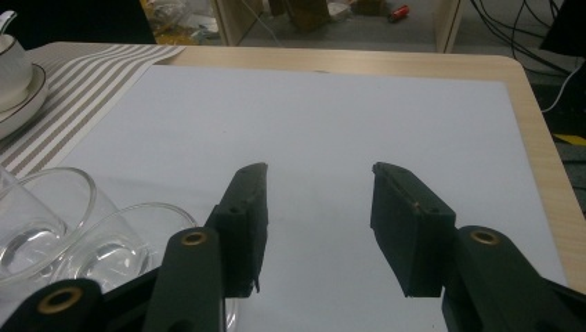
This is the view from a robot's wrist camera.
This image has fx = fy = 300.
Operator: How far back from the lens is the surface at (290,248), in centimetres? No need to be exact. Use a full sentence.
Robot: Judging by eye, the surface at (290,248) is 23 centimeters from the camera.
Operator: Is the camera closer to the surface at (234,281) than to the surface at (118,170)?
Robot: Yes
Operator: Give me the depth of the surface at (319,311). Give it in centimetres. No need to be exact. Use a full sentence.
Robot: Along the camera's viewing axis, the surface at (319,311) is 20 centimeters out.
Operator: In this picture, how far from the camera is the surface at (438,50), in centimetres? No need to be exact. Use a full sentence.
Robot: Looking through the camera, the surface at (438,50) is about 159 centimeters away.
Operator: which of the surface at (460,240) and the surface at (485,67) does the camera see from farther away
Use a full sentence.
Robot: Of the surface at (460,240) and the surface at (485,67), the one farther from the camera is the surface at (485,67).
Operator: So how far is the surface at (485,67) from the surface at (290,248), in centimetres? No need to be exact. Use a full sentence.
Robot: The surface at (290,248) lies at a distance from the surface at (485,67) of about 35 centimeters.
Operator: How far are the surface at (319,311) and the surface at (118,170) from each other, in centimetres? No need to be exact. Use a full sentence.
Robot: Measured in 3D, the distance from the surface at (319,311) to the surface at (118,170) is 24 centimeters.
